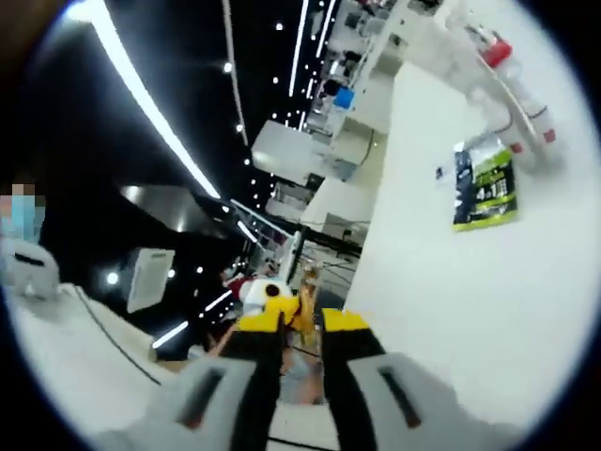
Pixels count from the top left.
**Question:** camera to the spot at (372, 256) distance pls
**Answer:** I'd estimate 18.3 inches.

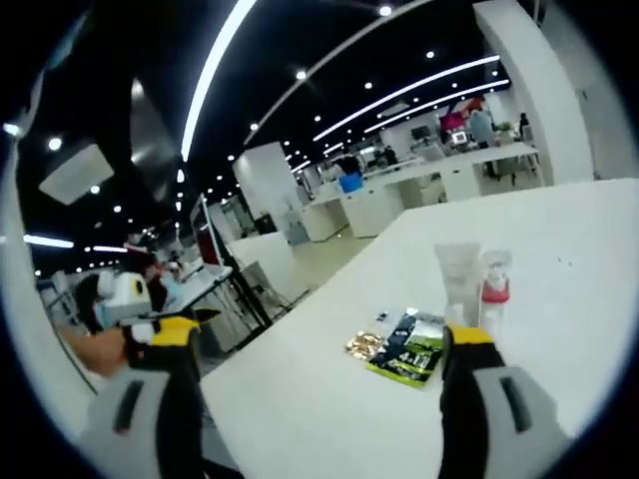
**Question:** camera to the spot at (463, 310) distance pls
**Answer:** I'd estimate 7.6 inches.

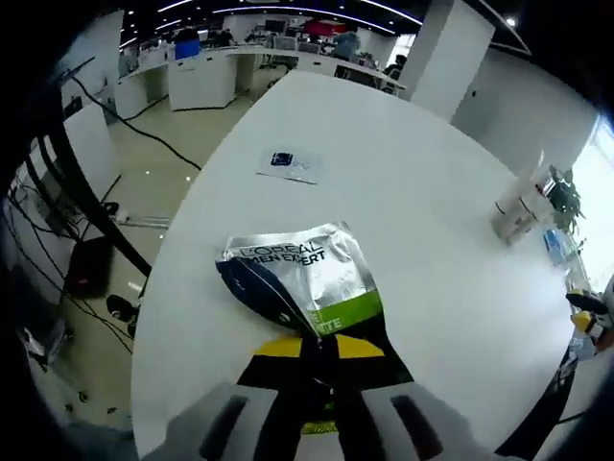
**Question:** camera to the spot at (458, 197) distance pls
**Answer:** I'd estimate 10.7 inches.

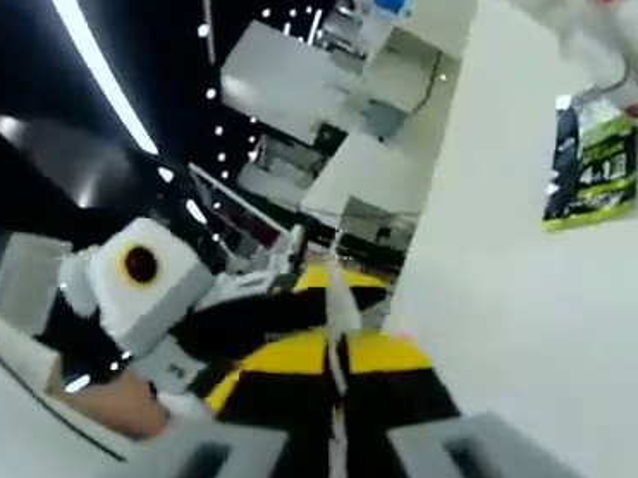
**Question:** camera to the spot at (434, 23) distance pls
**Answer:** I'd estimate 92.3 inches.

